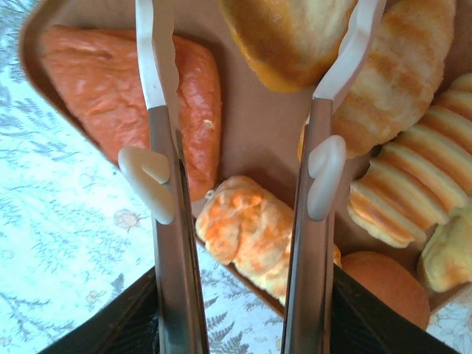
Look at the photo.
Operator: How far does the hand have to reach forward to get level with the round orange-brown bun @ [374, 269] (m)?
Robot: 0.089 meters.
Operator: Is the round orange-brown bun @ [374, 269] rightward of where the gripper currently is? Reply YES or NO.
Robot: YES.
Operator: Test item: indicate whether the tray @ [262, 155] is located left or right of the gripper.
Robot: Right.
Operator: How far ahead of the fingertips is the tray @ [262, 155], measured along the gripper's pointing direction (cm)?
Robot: 13.4 centimeters.
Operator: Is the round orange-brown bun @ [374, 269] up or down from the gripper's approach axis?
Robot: Down.
